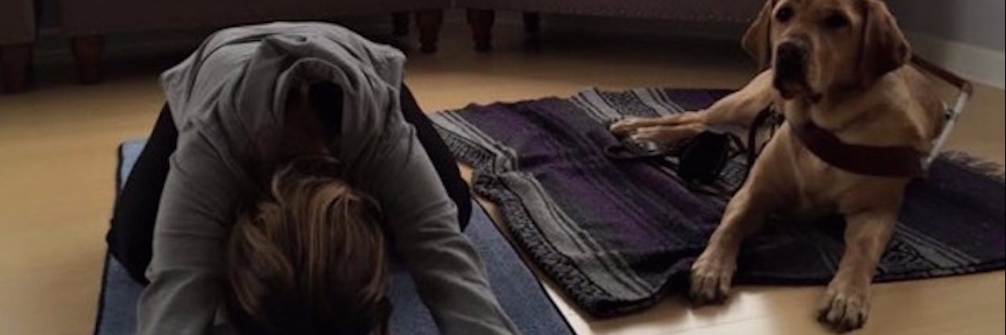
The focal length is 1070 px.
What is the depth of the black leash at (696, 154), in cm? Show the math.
Opposite edges: (604, 153), (784, 119)
Real size ≈ 38.5 cm
Apparent size = sqrt((784 - 604)^2 + (153 - 119)^2) = 183 px
Depth = focal length * real size / apparent size = 1070 * 38.5 / 183 = 225.1 cm
